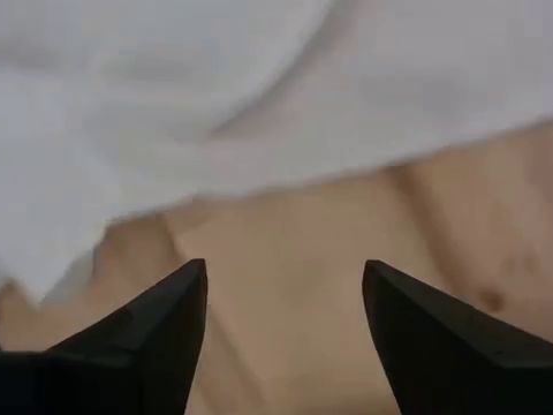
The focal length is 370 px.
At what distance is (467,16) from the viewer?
0.17 m

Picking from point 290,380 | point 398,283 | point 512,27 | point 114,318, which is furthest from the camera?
point 290,380

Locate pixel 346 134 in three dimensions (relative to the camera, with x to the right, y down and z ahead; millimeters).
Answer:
(34, -37, 190)

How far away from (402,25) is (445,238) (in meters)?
0.10

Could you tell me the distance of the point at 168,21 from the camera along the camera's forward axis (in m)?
0.19

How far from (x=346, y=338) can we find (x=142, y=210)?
13.5 cm

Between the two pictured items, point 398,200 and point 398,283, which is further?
point 398,200

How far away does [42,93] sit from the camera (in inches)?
6.64

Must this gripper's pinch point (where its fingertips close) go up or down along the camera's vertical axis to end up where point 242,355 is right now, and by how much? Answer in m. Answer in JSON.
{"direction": "down", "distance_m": 0.075}

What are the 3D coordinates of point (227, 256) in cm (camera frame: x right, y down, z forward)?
(-2.9, 2.9, 22.0)

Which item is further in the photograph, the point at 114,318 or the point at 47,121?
the point at 47,121

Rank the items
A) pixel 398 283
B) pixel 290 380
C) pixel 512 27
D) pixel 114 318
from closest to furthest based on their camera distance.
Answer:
pixel 114 318, pixel 398 283, pixel 512 27, pixel 290 380

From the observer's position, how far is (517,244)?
0.19m

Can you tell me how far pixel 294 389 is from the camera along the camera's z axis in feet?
0.77

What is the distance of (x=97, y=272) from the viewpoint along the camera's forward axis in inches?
9.52

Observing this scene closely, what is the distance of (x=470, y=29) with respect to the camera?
0.557ft

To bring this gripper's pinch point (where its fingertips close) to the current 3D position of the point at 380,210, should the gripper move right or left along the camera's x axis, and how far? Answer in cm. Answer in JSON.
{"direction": "right", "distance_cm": 5.1}

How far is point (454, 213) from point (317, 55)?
10.3cm

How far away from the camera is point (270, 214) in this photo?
209 millimetres

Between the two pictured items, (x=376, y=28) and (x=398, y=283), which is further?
(x=376, y=28)

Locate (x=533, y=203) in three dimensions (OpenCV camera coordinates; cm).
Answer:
(12.0, -0.2, 18.3)

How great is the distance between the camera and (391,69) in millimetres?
180

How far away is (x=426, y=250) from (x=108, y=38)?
20.6 cm

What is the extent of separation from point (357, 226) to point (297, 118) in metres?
0.07

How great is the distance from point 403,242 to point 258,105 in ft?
0.34

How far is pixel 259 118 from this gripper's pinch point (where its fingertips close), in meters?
0.10

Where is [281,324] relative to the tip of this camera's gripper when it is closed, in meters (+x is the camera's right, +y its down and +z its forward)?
(0.000, 0.051, 0.115)
